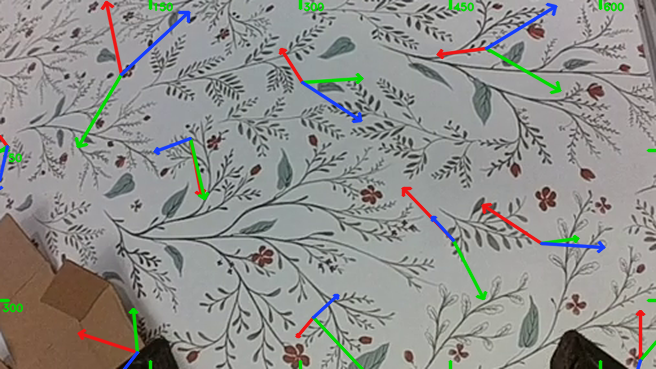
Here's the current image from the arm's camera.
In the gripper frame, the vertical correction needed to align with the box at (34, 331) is 19.2 centimetres down.
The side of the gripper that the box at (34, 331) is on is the left.
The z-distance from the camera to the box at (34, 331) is 29.5 centimetres.
